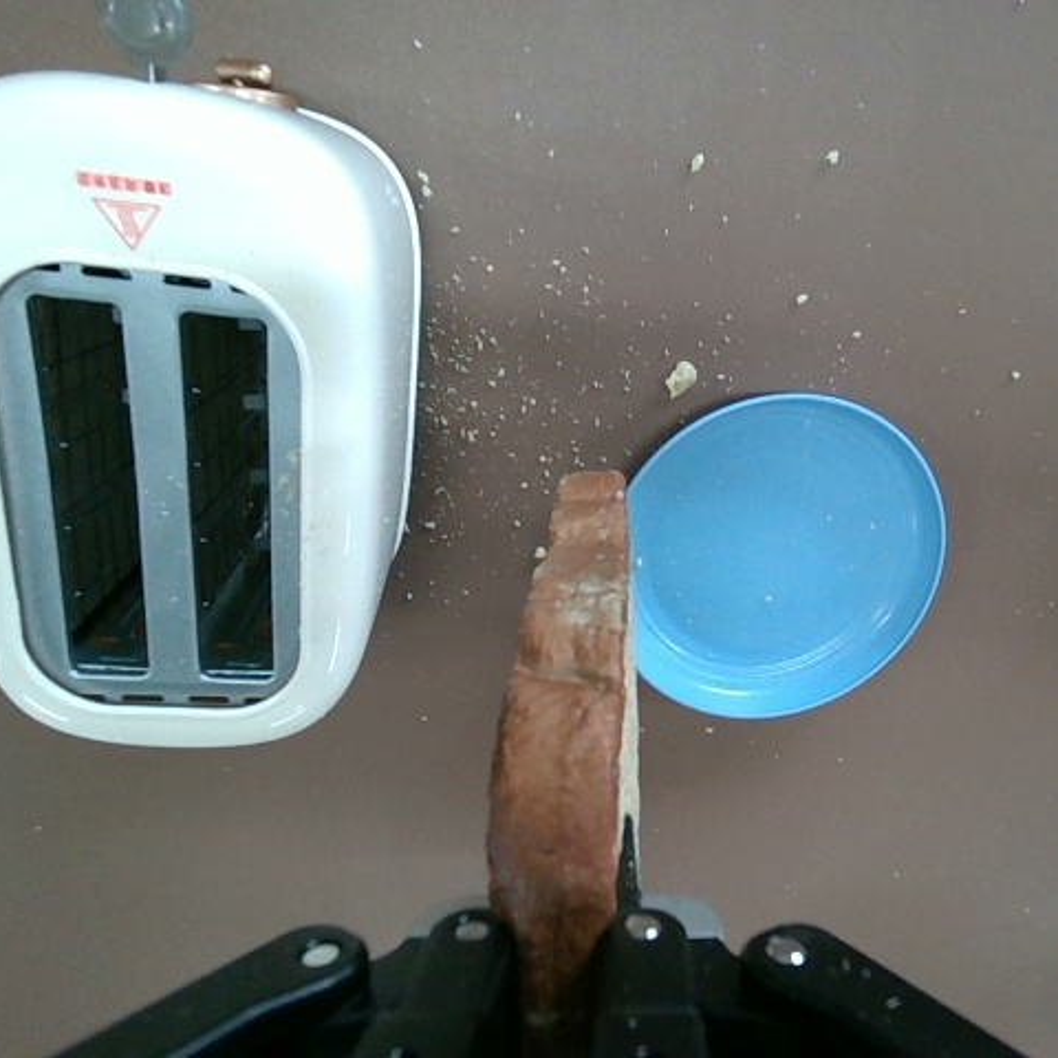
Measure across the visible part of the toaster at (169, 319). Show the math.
Real span: about 21.6 cm
Opposite edges: (169, 84), (169, 743)
Span in the image = 743 - 84 = 659 px
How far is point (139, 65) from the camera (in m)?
0.247
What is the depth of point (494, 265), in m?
0.413
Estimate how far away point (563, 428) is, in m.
0.451
